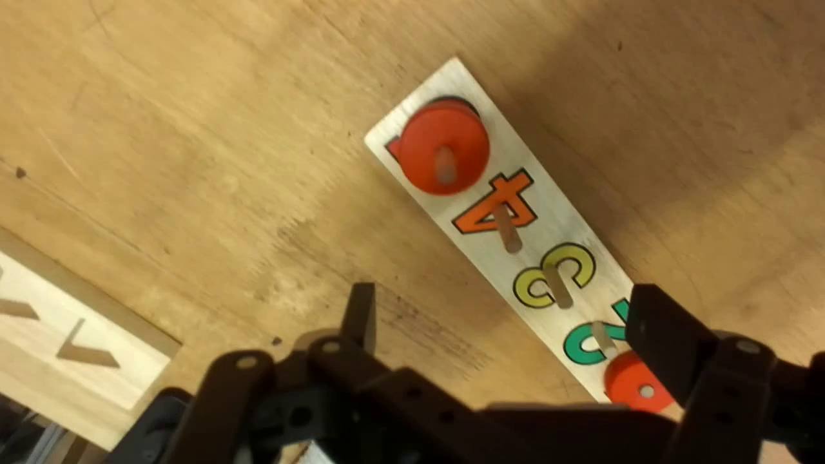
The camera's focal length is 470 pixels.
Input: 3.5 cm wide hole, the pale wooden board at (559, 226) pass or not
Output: no
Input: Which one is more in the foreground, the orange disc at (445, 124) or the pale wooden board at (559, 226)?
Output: orange disc
